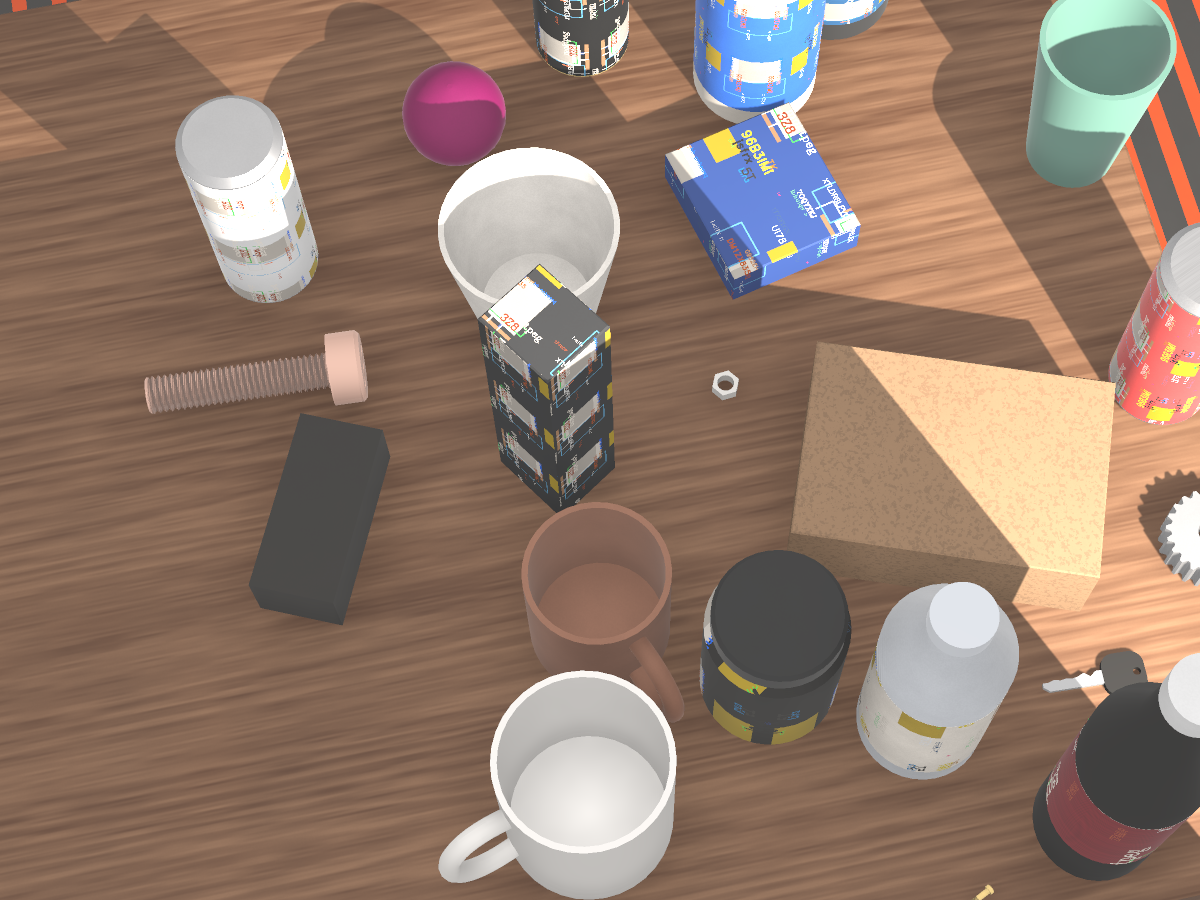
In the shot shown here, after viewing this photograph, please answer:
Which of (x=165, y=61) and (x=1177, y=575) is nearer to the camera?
(x=1177, y=575)

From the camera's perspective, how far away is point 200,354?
1171 millimetres

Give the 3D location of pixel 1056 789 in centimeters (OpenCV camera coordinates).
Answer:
(21.1, 15.7, 100.5)

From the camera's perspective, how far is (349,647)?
1107 millimetres

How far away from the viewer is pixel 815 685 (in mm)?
1000

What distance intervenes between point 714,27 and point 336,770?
0.43 metres

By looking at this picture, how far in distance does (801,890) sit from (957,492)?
8.23 inches

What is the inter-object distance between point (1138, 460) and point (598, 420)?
0.29 meters

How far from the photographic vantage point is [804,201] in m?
1.17

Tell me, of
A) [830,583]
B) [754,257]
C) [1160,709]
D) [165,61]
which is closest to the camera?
[1160,709]

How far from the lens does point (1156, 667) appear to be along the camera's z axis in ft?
3.59

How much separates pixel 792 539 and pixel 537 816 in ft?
0.61

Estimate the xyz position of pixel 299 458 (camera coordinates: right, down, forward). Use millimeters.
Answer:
(-153, 4, 1107)

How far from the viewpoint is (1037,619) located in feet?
3.63

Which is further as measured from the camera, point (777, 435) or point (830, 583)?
point (777, 435)

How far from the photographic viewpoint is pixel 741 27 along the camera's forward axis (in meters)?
1.13

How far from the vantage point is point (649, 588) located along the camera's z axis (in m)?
1.11
